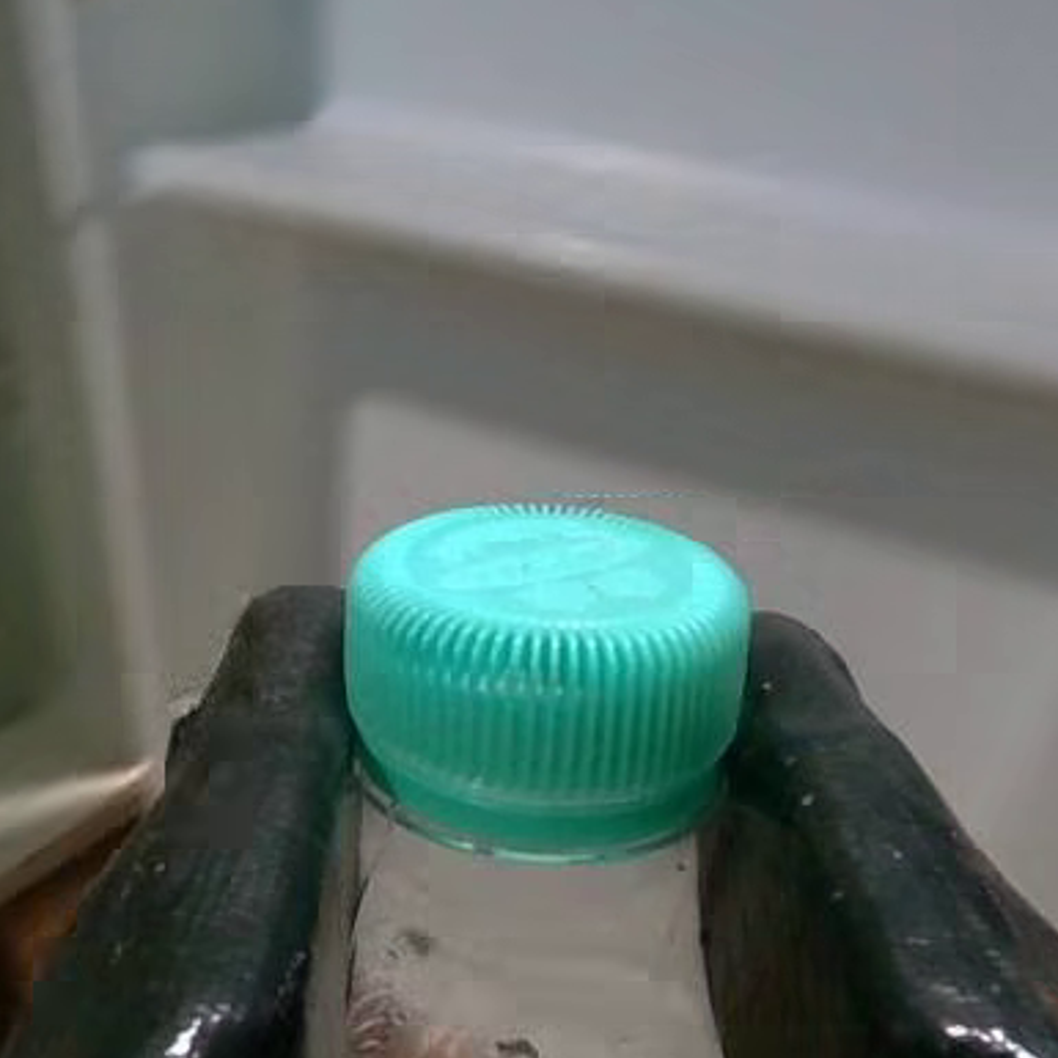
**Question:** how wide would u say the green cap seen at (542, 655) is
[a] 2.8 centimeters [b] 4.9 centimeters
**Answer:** a

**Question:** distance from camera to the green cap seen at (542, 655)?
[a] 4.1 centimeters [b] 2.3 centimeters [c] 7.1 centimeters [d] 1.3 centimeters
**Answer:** c

